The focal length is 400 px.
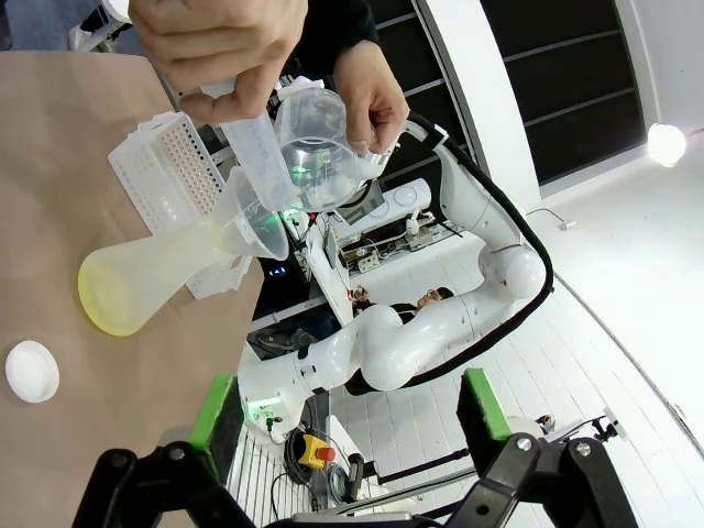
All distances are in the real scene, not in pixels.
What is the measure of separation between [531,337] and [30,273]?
344.3cm

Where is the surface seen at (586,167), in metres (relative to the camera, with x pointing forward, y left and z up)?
(4.901, -3.414, 1.491)

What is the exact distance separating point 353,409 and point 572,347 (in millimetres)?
1929

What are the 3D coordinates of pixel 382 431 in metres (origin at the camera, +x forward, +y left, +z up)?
(3.002, -0.257, -1.285)

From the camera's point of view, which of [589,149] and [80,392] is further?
[589,149]

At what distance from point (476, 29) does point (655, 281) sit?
11.046 ft

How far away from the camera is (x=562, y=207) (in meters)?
4.494

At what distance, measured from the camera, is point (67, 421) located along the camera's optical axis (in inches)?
10.84

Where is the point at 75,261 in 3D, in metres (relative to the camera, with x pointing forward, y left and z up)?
(0.366, 0.303, 0.011)

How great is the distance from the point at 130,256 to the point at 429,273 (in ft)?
14.696

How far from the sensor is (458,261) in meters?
4.636

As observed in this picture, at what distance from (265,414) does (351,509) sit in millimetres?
343

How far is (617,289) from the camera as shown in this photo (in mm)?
3094

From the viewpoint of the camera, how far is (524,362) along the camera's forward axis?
9.730 feet

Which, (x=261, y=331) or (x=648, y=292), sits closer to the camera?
(x=261, y=331)

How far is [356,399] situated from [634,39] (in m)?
5.977

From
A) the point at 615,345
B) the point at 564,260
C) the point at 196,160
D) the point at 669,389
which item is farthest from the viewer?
the point at 564,260

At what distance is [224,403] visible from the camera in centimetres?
12.8

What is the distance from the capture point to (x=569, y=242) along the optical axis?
3905 mm

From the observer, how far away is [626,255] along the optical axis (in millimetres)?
3358

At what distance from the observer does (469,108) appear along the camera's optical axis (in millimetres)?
4358

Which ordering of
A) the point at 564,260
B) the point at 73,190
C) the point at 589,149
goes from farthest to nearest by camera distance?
the point at 589,149, the point at 564,260, the point at 73,190
